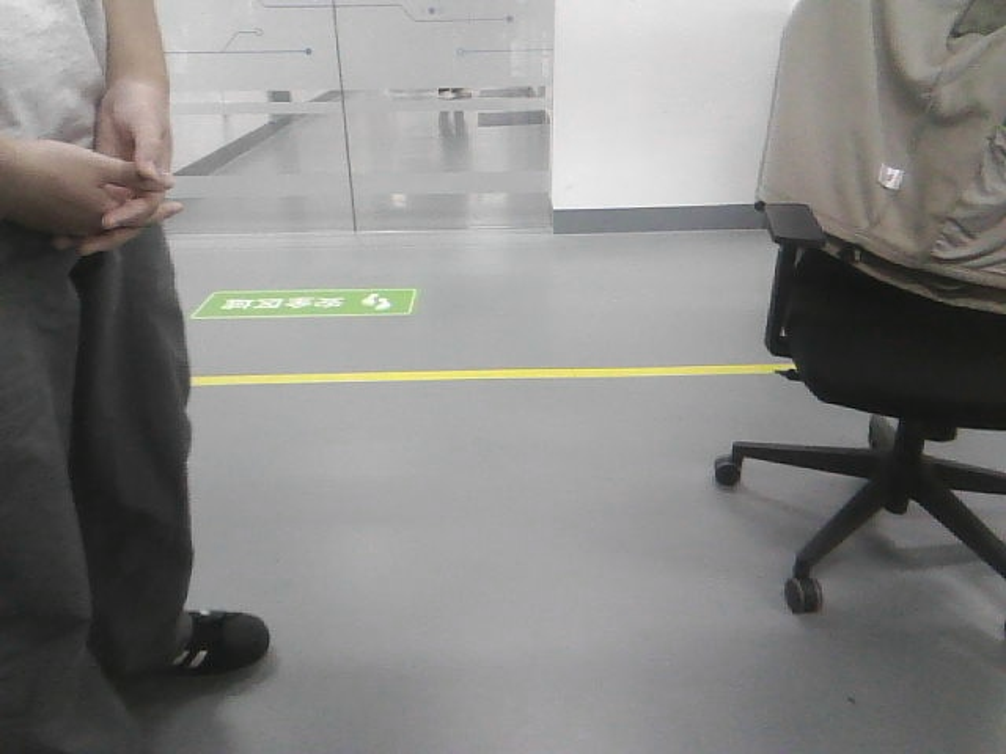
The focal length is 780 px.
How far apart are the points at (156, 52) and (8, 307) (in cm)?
26.3
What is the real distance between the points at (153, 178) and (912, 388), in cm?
102.5
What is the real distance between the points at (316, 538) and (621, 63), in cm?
251.6
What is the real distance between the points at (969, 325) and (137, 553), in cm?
133.6
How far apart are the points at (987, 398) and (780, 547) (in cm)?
51.6
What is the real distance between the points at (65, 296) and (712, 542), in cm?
121.9
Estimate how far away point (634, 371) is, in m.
2.213
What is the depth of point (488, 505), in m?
1.658
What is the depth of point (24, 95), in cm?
59.7
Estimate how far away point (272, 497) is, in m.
1.687
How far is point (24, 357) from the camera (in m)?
0.625
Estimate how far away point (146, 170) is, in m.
0.628
